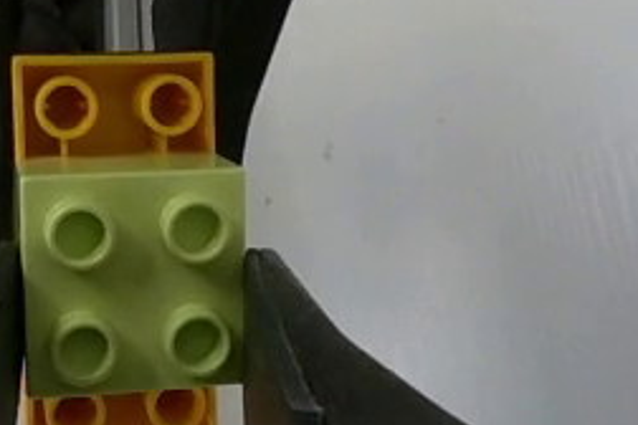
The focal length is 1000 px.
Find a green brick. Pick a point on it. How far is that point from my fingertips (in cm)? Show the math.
Where the fingertips would meet: pixel (135, 267), depth ≈ 14.9 cm
Green brick: pixel (132, 241), depth ≈ 14.0 cm
Forward = object depth − fingertip depth = 14.0 − 14.9 = -0.9 cm
Right of the fingertips ≈ 0.0 cm
Down from the fingertips ≈ -0.5 cm
Distance = √(forward² + right² + down²) = √((-0.9)² + 0.0² + (-0.5)²) = 1.0 cm
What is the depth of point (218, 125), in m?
0.176
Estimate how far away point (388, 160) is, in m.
0.467
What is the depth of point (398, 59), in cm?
48.5
